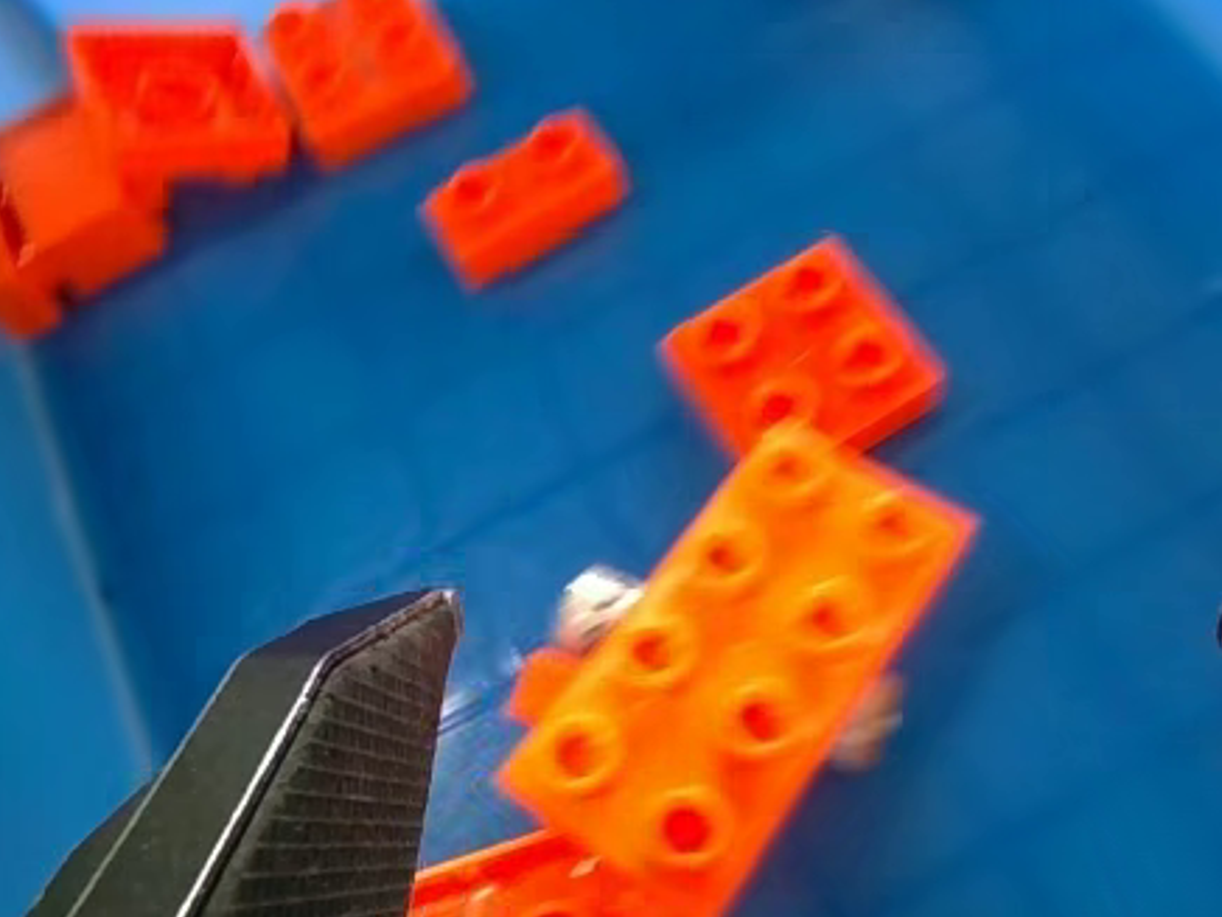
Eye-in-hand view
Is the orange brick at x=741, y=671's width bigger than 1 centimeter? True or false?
True
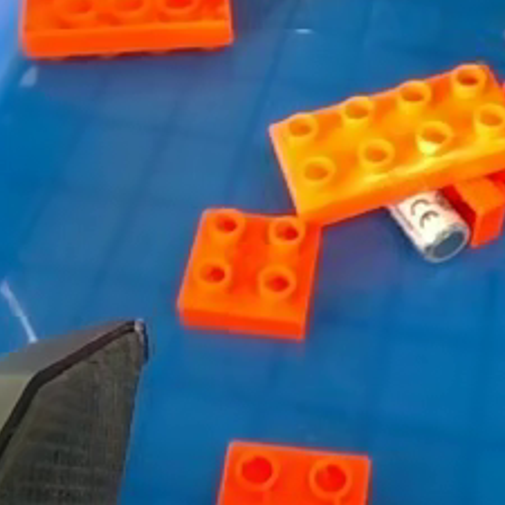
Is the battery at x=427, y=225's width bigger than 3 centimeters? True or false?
False
